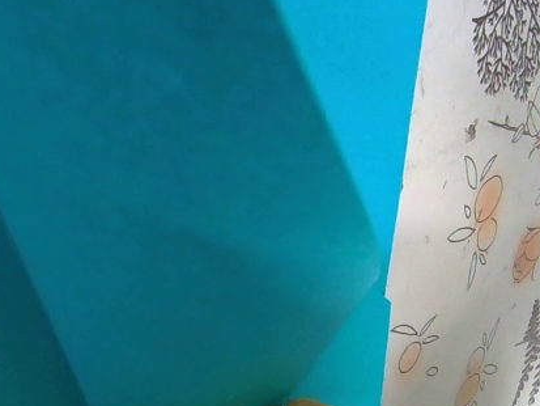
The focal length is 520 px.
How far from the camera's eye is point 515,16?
4.34 inches

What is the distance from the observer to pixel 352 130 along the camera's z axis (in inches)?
3.32

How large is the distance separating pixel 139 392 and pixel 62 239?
0.026 m

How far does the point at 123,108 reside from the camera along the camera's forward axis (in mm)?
61

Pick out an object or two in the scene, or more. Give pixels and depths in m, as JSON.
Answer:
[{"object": "paper", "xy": [123, 184], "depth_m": 0.063}]

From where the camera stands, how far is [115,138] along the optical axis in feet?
0.200

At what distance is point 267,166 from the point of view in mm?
76

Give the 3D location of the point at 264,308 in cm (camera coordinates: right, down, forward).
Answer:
(-0.1, 1.7, 8.3)

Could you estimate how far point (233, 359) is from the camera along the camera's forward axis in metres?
0.082

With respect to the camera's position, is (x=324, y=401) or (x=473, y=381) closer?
(x=324, y=401)

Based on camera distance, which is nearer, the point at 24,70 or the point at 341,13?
the point at 24,70

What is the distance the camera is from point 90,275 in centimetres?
6.4

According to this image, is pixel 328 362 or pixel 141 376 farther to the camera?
pixel 328 362

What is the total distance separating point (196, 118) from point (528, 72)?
0.090m

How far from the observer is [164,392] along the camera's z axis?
7.4cm

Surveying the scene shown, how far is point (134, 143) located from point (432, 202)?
67mm

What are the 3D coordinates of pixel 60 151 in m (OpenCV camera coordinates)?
(-0.023, -0.006, 0.057)

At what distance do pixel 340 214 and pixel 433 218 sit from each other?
1.22 inches
